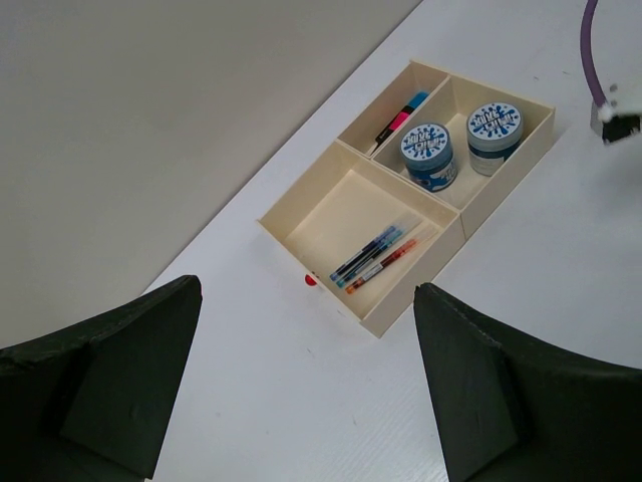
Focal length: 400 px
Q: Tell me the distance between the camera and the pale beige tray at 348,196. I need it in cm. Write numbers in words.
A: sixty centimetres
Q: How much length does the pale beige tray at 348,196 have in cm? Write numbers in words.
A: thirty-four centimetres
